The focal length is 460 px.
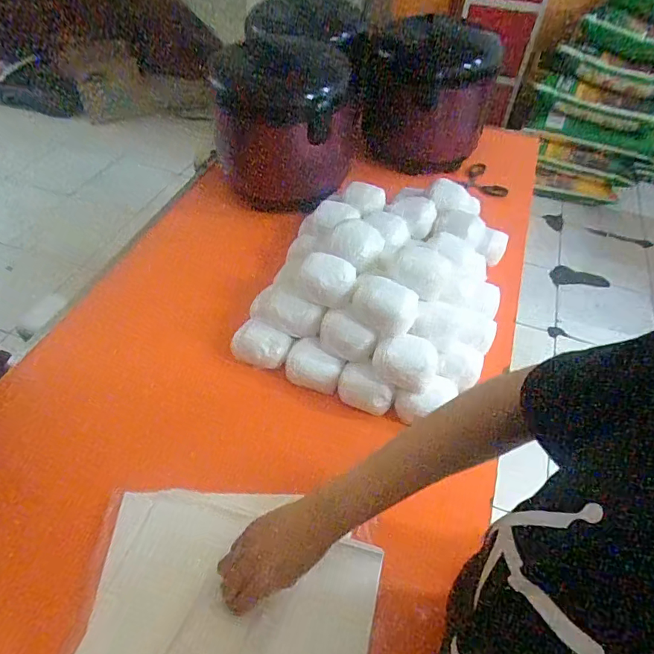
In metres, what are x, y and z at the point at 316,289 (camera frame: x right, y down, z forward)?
(-0.014, -0.048, 0.588)

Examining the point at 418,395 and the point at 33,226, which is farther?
the point at 33,226

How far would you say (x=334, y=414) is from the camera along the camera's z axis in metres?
0.613

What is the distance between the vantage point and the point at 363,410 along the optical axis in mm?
595

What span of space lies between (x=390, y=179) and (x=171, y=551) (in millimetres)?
599

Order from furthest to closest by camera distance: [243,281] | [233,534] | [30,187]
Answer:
[243,281] > [30,187] > [233,534]

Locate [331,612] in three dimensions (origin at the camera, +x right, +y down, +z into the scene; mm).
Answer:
(5, 290, 464)

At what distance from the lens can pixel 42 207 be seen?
667 mm

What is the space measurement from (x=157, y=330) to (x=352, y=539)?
0.481 m

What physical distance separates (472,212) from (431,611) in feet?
1.792

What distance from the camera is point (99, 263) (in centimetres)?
72.1

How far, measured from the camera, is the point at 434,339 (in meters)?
0.587

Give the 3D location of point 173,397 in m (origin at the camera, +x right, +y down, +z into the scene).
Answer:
(-0.264, 0.121, 0.787)

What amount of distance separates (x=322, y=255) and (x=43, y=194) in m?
0.425

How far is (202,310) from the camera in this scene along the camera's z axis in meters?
0.808

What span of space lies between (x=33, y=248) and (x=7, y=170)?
4.28 inches

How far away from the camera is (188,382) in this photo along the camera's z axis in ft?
2.596

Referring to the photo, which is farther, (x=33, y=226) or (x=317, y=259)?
(x=33, y=226)

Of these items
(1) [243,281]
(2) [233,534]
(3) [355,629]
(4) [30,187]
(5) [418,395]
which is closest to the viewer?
(3) [355,629]

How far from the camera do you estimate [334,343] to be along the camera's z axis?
592 millimetres

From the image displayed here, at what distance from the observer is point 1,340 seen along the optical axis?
66.6 centimetres

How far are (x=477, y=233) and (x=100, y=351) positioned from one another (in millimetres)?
639

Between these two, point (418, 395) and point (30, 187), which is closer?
point (418, 395)
